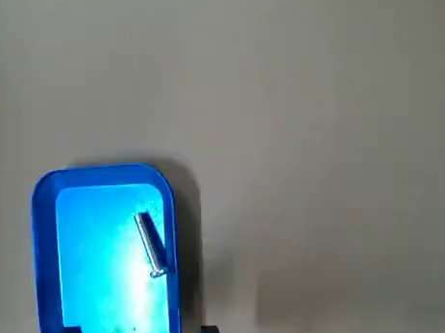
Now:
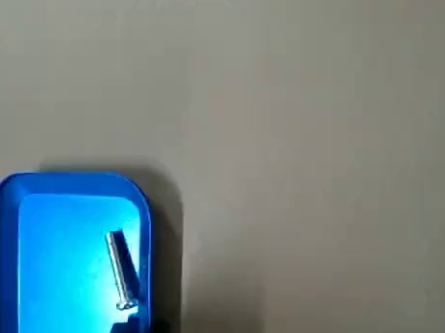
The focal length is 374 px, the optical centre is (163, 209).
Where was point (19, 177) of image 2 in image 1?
[56, 174]
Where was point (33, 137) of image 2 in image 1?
[64, 135]
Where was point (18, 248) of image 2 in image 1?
[59, 230]
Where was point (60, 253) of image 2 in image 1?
[95, 233]
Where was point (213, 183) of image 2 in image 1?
[224, 166]
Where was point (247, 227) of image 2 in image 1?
[254, 201]
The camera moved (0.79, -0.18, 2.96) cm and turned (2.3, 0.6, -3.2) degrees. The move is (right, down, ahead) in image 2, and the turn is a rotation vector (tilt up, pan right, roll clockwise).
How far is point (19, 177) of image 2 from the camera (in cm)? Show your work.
Match in image 1: (56, 174)
Lens distortion: small
Without the rotation = (56, 174) rotated by (-2.3, -0.6, 3.2) degrees = (54, 183)
Shift in x = 54 − 19 = 35 px
Pixels from centre = 54 − 163 = -109 px
Depth = (focal length × move right − pixels from centre × move ahead) / shift = (374 × 0.79 − (-109) × 2.96) / 35 = (295.46 − (-322.64)) / 35 = 618.1 / 35 = 17.7 cm
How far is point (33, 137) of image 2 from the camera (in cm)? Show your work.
Match in image 1: (64, 135)
Lens distortion: small
Without the rotation = (64, 135) rotated by (-2.3, -0.6, 3.2) degrees = (64, 145)
Shift in x = 64 − 33 = 31 px
Pixels from centre = 64 − 163 = -99 px
Depth = (focal length × move right − pixels from centre × move ahead) / shift = (374 × 0.79 − (-99) × 2.96) / 31 = (295.46 − (-293.04)) / 31 = 588.5 / 31 = 19.0 cm
